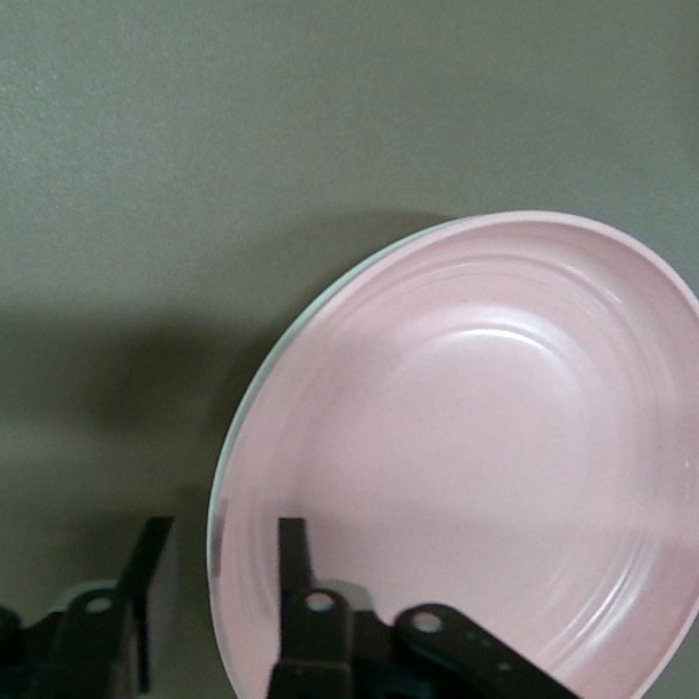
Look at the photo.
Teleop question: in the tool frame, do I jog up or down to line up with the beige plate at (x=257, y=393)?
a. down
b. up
b

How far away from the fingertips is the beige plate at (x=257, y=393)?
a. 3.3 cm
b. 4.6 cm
b

